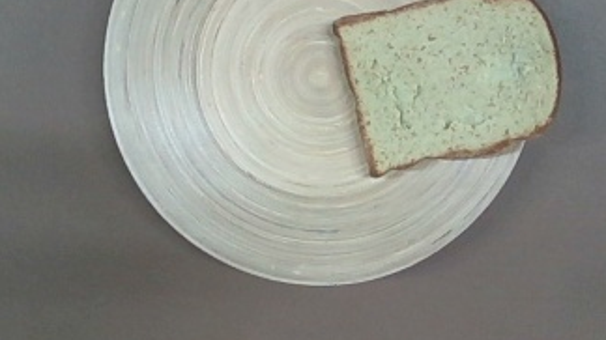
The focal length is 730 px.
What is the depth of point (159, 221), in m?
0.56
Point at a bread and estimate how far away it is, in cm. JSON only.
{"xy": [451, 75], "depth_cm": 49.1}
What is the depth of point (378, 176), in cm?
52.0
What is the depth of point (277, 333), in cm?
57.4
